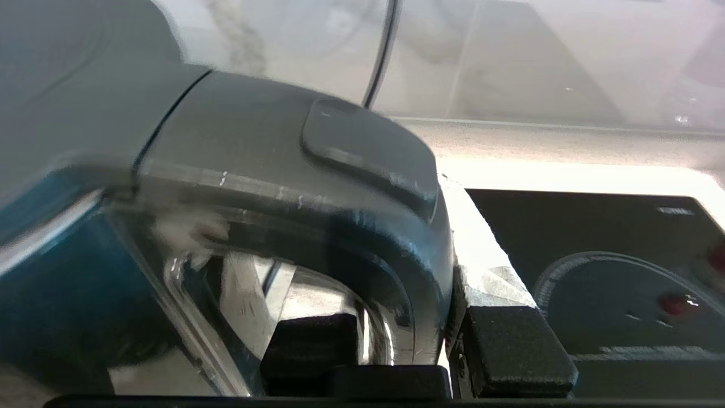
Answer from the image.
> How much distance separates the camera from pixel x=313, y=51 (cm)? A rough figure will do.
Around 35 centimetres
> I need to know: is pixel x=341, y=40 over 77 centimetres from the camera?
No
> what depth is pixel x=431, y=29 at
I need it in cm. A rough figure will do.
Around 34 centimetres
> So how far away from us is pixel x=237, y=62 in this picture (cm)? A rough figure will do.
Around 35 centimetres
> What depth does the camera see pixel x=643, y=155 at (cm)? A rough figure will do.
Around 45 centimetres
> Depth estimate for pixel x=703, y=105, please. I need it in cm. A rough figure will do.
Around 42 centimetres
